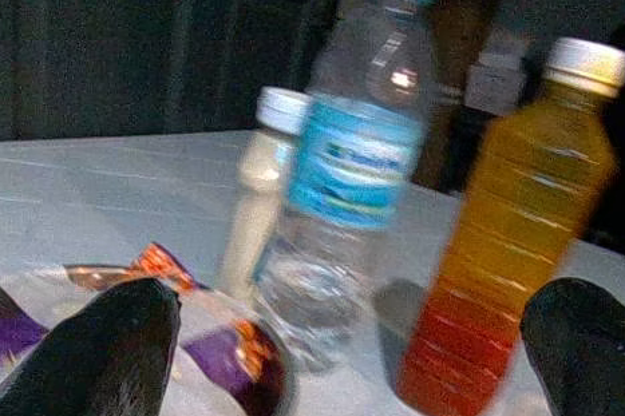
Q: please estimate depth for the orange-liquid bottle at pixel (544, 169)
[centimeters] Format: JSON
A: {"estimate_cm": 22.2}
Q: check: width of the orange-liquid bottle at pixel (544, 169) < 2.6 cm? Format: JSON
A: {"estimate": false}
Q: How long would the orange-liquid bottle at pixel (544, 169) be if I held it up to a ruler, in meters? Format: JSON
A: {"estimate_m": 0.184}
